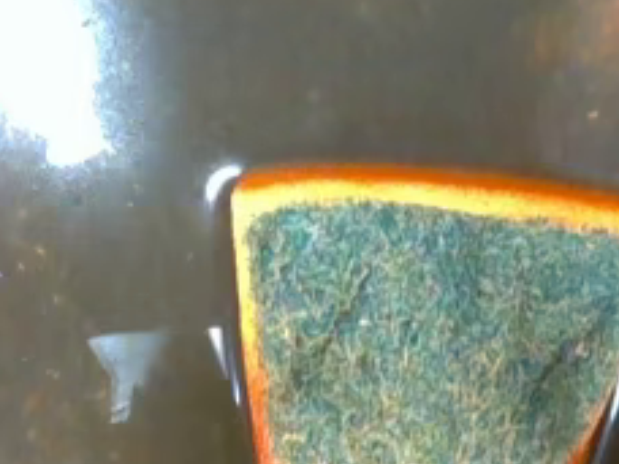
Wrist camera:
### depth from camera for point <484, 175>
Tell me briefly.
The camera is 126mm from point <484, 175>.

### camera to point <194, 180> distance pls
Tell me briefly.
About 129mm.

### Checking: how far is point <446, 164> from my camera right now? Tell me briefly.
About 126mm.

### Find the distance between point <123, 164> and the camera. Tell me briefly.
The camera is 130mm from point <123, 164>.

